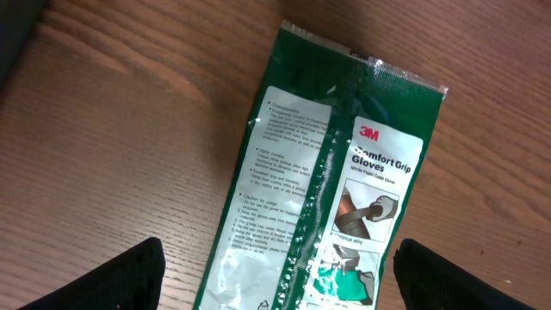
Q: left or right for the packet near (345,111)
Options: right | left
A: right
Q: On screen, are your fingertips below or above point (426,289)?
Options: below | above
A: above
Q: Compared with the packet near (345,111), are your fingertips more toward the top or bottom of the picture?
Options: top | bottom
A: bottom
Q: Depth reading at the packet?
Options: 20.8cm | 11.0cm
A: 20.8cm
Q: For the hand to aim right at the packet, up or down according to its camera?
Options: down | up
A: up
